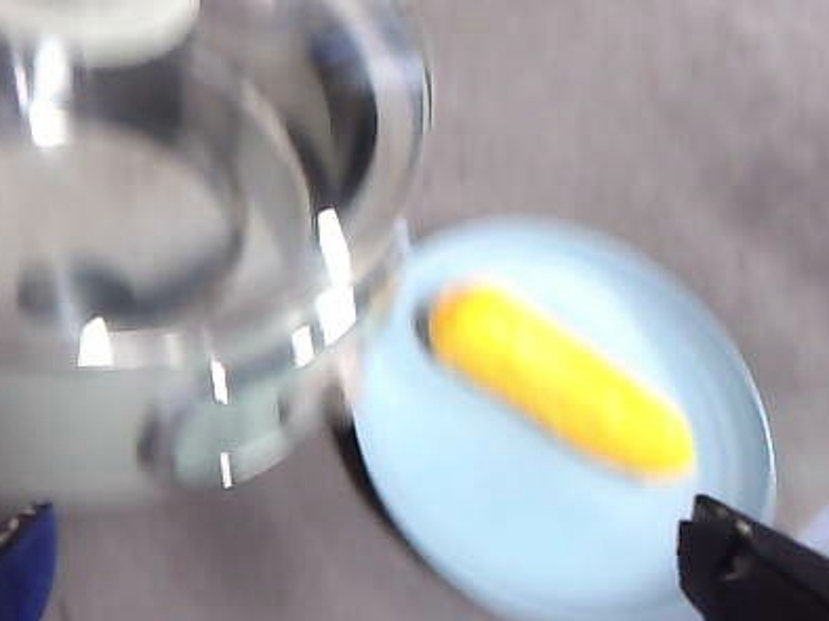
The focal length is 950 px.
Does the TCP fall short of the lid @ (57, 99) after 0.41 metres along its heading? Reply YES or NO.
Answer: NO
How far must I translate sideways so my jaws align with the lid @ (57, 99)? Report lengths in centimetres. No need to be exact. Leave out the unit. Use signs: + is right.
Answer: -13
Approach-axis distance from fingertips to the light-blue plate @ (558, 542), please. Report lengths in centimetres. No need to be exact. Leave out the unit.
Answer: 24
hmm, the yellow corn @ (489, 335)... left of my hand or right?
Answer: right
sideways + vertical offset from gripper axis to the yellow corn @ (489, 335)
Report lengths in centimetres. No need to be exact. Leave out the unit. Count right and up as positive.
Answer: (5, -8)
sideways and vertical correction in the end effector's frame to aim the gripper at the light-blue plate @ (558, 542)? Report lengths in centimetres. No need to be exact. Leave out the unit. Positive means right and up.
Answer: (8, -15)
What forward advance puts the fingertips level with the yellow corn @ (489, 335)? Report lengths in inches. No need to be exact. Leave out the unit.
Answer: 11
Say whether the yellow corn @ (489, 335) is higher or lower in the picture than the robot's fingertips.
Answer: higher
